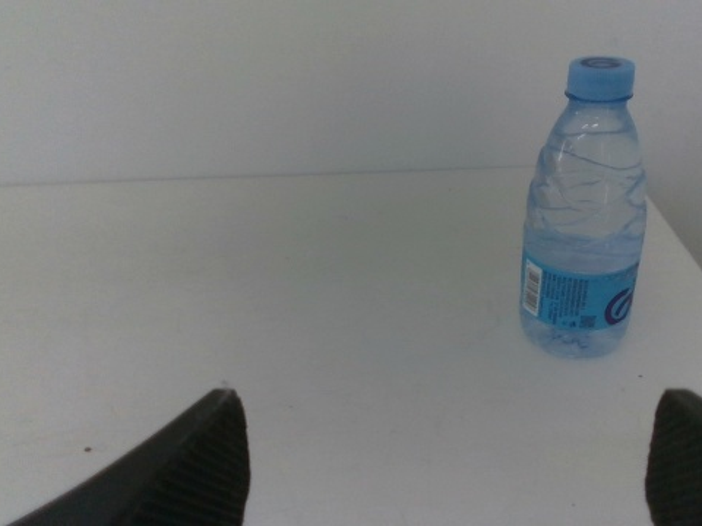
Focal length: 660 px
Q: For the bottle seen at (x=587, y=212), is its width over 30 millimeters? Answer yes or no.
A: yes
Q: How wide should I open the fingers to get around the blue cap seen at (x=600, y=78), in millimeters?
A: 20 millimeters
Q: Regardless of distance from the camera, is the bottle seen at (x=587, y=212) or the blue cap seen at (x=600, y=78) bigger?
A: the bottle
